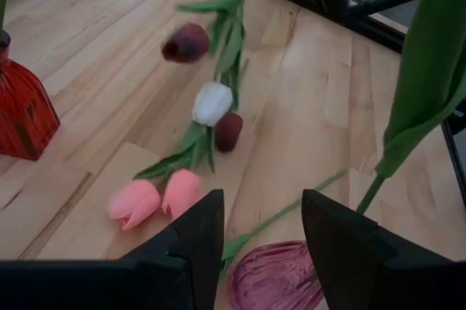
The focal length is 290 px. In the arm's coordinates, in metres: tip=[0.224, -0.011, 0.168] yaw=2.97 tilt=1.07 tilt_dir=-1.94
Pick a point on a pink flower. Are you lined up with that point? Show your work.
Pink flower: pixel (133, 205)
Spot straight below the gripper: (181, 304)
Error right in the picture ≈ -0.058 m
Error up in the picture ≈ 0.075 m
Picture right, in the arm's axes = (cos(yaw), sin(yaw)) = (cos(2.97), sin(2.97)) = (-0.985, 0.171)
Picture up, in the arm's axes = (-sin(yaw), cos(yaw)) = (-0.171, -0.985)
Move = error right × picture right + error up × picture up = -0.058 × (-0.985, 0.171) + 0.075 × (-0.171, -0.985) = (0.044, -0.084) m
New position = tip + move = (0.224, -0.011) + (0.044, -0.084) = (0.268, -0.095) m
Length of the move = √(0.044² + (-0.084)²) = 0.095 m
Lined up (within 0.02 m)? 0.095 ≥ 0.02, so no
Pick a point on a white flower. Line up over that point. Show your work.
White flower: pixel (213, 103)
Spot straight below the gripper: (181, 304)
Error right in the picture ≈ -0.003 m
Error up in the picture ≈ 0.172 m
Picture right, in the arm's axes = (cos(yaw), sin(yaw)) = (cos(2.97), sin(2.97)) = (-0.985, 0.171)
Picture up, in the arm's axes = (-sin(yaw), cos(yaw)) = (-0.171, -0.985)
Move = error right × picture right + error up × picture up = -0.003 × (-0.985, 0.171) + 0.172 × (-0.171, -0.985) = (-0.026, -0.170) m
New position = tip + move = (0.224, -0.011) + (-0.026, -0.170) = (0.198, -0.181) m
Length of the move = √((-0.026)² + (-0.170)²) = 0.172 m
Lined up already (within 0.02 m)? 0.172 ≥ 0.02, so no
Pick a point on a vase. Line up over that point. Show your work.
Vase: pixel (10, 117)
Spot straight below the gripper: (181, 304)
Error right in the picture ≈ -0.167 m
Error up in the picture ≈ 0.117 m
Picture right, in the arm's axes = (cos(yaw), sin(yaw)) = (cos(2.97), sin(2.97)) = (-0.985, 0.171)
Picture up, in the arm's axes = (-sin(yaw), cos(yaw)) = (-0.171, -0.985)
Move = error right × picture right + error up × picture up = -0.167 × (-0.985, 0.171) + 0.117 × (-0.171, -0.985) = (0.144, -0.144) m
New position = tip + move = (0.224, -0.011) + (0.144, -0.144) = (0.368, -0.155) m
Length of the move = √(0.144² + (-0.144)²) = 0.204 m
Lined up already (within 0.02 m)? 0.204 ≥ 0.02, so no
